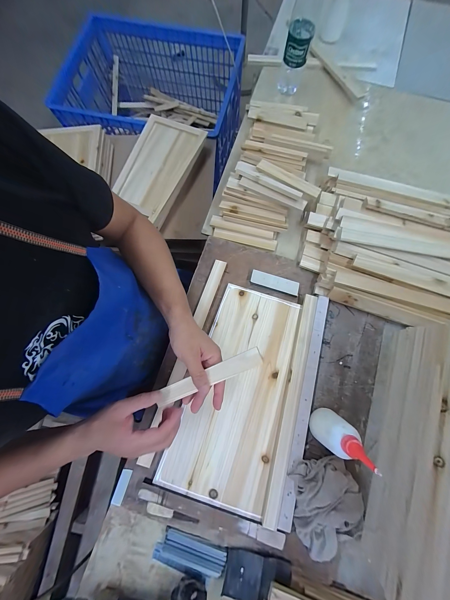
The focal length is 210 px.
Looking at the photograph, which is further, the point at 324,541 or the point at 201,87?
the point at 201,87

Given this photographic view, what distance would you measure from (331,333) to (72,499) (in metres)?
1.31

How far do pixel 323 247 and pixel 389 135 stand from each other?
40.2cm

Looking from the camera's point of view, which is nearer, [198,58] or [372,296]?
[372,296]

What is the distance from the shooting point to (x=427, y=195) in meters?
0.49

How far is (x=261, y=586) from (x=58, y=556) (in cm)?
112.1

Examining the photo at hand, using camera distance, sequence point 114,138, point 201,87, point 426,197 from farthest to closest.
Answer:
1. point 201,87
2. point 114,138
3. point 426,197

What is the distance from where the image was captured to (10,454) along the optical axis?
30.2cm

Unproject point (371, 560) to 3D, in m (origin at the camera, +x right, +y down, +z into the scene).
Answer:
(0.257, 0.457, 0.364)

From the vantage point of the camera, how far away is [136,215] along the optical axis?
39.8 cm

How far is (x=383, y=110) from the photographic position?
1.969 feet

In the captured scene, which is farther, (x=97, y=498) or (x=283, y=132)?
(x=97, y=498)

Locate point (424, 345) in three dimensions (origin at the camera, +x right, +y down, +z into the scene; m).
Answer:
(0.363, 0.083, 0.379)

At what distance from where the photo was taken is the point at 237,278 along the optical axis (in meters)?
0.49

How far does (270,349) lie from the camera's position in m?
0.45

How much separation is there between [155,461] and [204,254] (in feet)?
1.48

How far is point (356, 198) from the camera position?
482 millimetres

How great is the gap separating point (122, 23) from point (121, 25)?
0.046 feet

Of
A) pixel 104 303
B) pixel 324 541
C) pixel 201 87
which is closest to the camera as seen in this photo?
pixel 104 303

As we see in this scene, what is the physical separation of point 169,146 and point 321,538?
127.0cm

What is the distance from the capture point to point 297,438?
41.6 cm

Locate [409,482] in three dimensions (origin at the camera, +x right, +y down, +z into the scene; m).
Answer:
(0.303, 0.300, 0.342)

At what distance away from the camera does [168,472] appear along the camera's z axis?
412 millimetres
